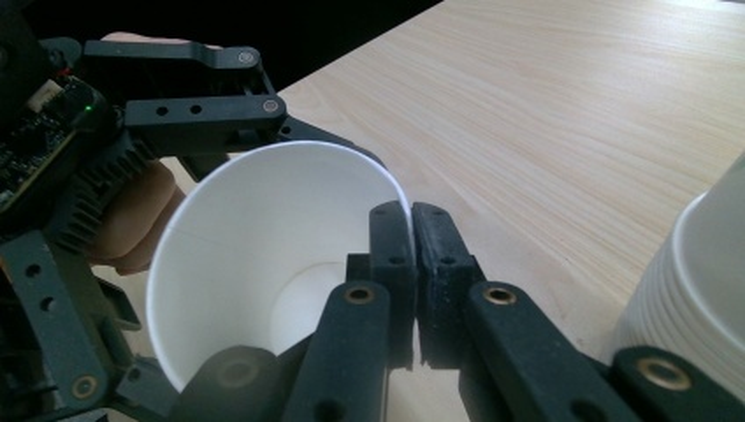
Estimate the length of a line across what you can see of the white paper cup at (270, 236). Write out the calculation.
Actual size ≈ 6.6 cm
Endpoints: (165, 372), (342, 146)
Size in the image = √((342 - 165)² + (372 - 146)²) = 287 px
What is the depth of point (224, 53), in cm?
13.6
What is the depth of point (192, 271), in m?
0.10
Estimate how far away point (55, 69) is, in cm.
10.5
